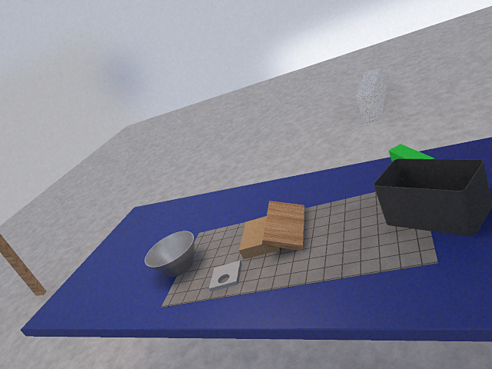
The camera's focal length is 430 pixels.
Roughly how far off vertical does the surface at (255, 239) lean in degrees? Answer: 90
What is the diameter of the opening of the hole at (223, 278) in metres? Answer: 0.03
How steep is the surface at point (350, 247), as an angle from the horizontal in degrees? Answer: 0
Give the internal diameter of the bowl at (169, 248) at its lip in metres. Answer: 0.13
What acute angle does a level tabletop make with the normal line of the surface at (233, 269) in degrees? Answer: 90
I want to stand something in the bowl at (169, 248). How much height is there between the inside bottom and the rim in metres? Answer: 0.06
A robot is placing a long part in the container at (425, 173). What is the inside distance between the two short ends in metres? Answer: 0.17
